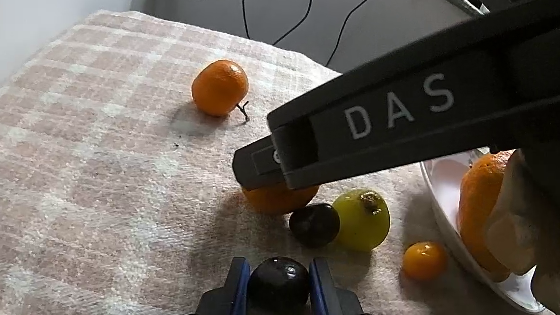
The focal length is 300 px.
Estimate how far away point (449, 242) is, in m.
0.169
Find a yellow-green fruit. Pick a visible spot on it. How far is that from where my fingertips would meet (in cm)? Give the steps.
Where the fingertips would meet: pixel (279, 267), depth ≈ 13.1 cm
Yellow-green fruit: pixel (363, 214), depth ≈ 14.5 cm
Ahead = object depth - fingertip depth = 14.5 - 13.1 = 1.4 cm
Right of the fingertips ≈ 4.2 cm
Down from the fingertips ≈ -2.3 cm
Total distance = √(ahead² + right² + down²) = √(1.4² + 4.2² + (-2.3)²) = 5.0 cm
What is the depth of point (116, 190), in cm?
12.7
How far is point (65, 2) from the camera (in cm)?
19.7
